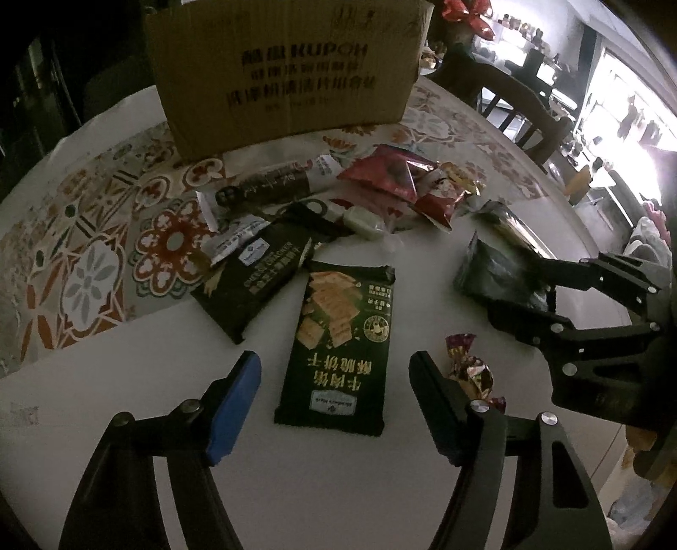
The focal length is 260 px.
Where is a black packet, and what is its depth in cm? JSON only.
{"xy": [236, 291], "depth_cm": 13.0}
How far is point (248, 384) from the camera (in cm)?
9.6
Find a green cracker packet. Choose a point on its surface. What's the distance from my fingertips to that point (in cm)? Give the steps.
Where the fingertips would meet: pixel (334, 355), depth ≈ 13.1 cm
Green cracker packet: pixel (334, 380), depth ≈ 11.4 cm
Forward = object depth - fingertip depth = 11.4 - 13.1 = -1.7 cm
Right of the fingertips ≈ 0.0 cm
Down from the fingertips ≈ 0.8 cm
Straight-line distance = √(forward² + right² + down²) = √((-1.7)² + 0.0² + 0.8²) = 1.9 cm
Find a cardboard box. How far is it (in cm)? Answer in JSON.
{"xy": [351, 81], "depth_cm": 17.4}
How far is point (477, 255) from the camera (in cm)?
15.0
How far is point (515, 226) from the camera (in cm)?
16.6
